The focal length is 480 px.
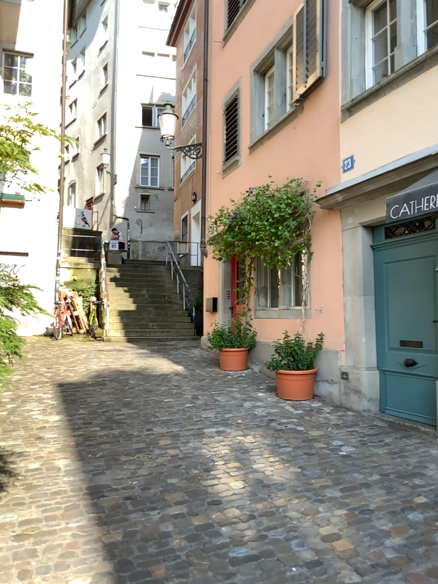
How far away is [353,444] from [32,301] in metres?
3.11

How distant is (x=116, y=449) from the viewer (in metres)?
3.98

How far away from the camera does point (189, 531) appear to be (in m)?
2.70

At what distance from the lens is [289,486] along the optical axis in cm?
329

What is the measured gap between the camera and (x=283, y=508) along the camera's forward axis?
2.96 m

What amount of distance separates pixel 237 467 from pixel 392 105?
12.3 feet

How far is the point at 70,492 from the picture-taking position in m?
3.17

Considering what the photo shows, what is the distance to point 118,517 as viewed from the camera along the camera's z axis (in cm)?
285

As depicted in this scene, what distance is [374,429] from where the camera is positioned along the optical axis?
15.0 feet

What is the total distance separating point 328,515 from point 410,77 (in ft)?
13.0

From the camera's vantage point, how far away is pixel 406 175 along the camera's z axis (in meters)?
4.57

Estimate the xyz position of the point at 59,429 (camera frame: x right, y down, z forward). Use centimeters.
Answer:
(-150, 129, 451)

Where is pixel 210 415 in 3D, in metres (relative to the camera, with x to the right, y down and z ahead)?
(-0.10, 1.28, 4.98)

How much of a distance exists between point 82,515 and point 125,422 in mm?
1861

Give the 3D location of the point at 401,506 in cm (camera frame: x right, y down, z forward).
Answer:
(111, 133, 297)

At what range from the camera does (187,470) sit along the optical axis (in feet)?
11.7
